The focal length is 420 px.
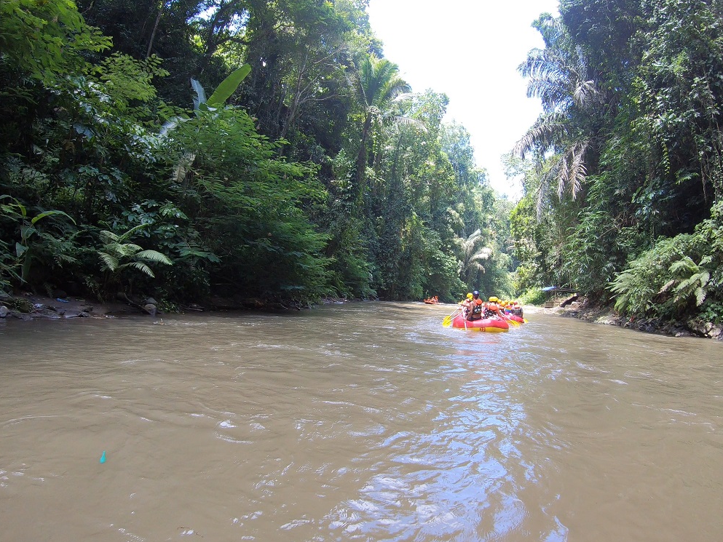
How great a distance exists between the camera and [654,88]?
464 inches

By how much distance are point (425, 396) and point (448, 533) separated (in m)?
2.06

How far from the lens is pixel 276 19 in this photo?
16193 millimetres

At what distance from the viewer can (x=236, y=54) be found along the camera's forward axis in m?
18.4

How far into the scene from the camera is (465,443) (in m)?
2.85

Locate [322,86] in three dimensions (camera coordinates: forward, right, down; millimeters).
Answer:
(20021, -1884, -8853)

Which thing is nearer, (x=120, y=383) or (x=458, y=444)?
(x=458, y=444)

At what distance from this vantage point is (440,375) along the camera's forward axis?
15.8 ft

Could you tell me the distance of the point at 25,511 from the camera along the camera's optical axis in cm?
174

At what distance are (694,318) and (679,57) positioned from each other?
676 centimetres

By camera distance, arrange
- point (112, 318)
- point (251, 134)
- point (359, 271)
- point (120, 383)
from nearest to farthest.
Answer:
1. point (120, 383)
2. point (112, 318)
3. point (251, 134)
4. point (359, 271)

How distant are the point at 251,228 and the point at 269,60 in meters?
10.9

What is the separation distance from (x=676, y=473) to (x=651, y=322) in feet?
35.7

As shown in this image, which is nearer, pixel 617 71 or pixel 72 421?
pixel 72 421

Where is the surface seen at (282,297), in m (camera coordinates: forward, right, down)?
(12.11, -2.30, 0.76)

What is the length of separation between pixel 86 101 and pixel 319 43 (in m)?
11.4

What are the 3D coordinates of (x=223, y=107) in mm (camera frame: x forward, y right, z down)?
(10977, -3632, -4301)

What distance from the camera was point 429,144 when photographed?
1065 inches

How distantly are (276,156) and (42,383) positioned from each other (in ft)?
51.1

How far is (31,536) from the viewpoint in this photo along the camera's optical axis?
1.59 m

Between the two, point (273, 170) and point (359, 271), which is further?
point (359, 271)

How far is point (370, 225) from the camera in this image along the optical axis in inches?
967

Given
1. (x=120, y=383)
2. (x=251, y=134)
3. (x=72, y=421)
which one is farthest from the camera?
(x=251, y=134)
